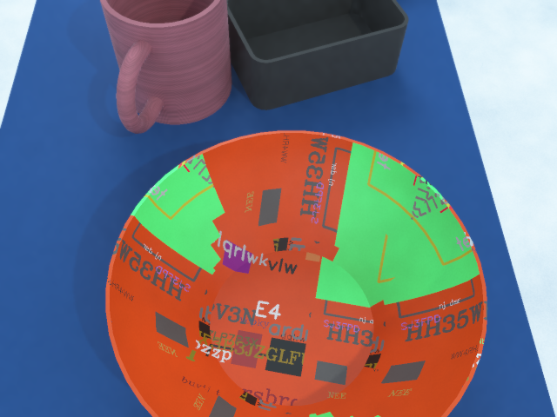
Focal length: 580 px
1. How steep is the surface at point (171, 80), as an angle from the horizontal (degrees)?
90°
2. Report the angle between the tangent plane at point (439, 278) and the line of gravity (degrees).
33°
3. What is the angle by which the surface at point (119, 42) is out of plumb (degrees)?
1°
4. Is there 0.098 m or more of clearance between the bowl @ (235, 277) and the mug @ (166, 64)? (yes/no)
no
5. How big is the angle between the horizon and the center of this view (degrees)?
57°
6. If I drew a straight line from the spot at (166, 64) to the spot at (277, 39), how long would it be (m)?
0.111 m
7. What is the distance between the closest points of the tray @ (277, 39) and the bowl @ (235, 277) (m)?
0.069 m
